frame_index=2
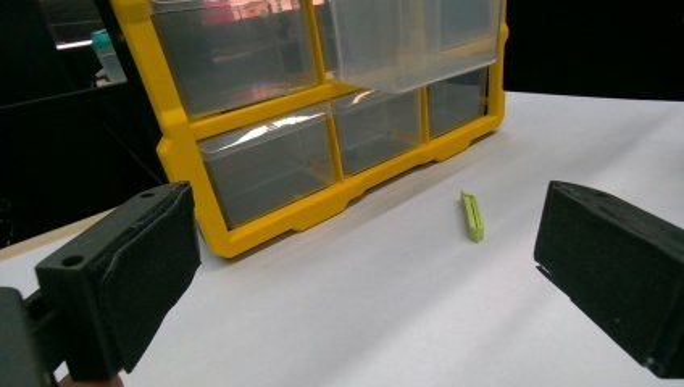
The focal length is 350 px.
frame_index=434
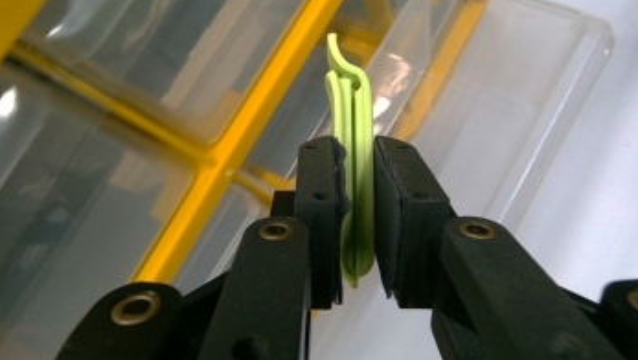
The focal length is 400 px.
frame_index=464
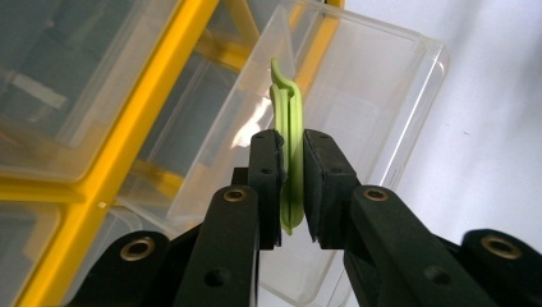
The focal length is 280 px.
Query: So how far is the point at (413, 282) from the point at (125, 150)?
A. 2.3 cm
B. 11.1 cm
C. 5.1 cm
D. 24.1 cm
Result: B. 11.1 cm
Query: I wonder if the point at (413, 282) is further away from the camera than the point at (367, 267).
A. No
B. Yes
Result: A. No
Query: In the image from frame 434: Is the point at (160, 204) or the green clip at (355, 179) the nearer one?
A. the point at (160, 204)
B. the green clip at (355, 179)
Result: B. the green clip at (355, 179)
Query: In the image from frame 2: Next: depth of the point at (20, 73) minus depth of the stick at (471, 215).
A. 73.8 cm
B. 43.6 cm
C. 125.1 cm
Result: A. 73.8 cm
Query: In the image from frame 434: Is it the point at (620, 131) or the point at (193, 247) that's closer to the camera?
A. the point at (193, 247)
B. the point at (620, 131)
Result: A. the point at (193, 247)
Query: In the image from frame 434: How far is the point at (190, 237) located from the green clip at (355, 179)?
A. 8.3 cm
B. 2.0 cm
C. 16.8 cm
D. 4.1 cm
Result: A. 8.3 cm
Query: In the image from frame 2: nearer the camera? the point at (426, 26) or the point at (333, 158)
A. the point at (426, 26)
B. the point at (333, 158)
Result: A. the point at (426, 26)
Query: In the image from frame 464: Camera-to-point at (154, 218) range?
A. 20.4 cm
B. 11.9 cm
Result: B. 11.9 cm
